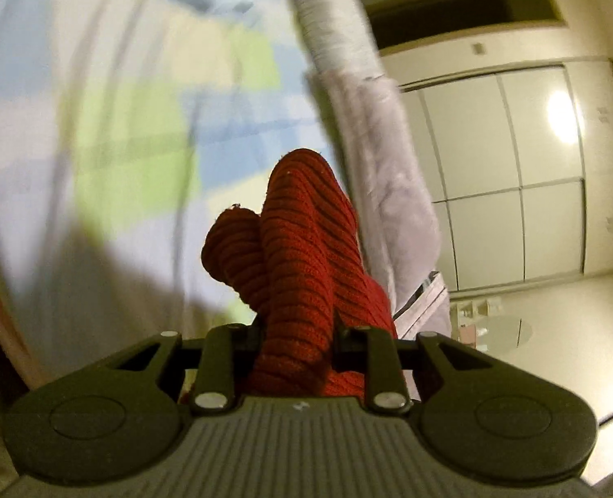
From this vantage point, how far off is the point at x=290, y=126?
59.9 cm
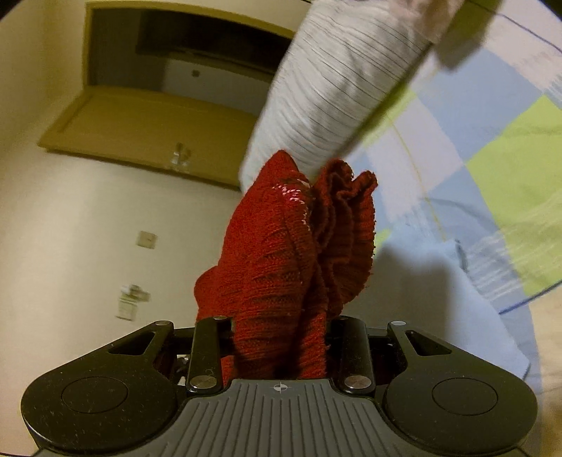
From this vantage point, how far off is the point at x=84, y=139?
124.1 cm
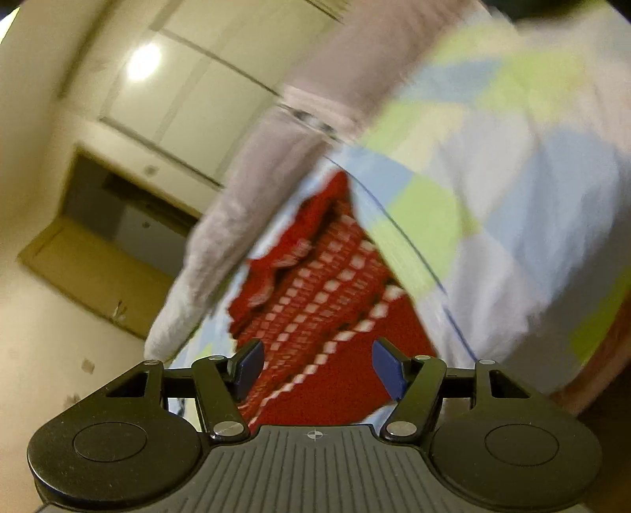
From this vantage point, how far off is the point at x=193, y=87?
180.5 cm
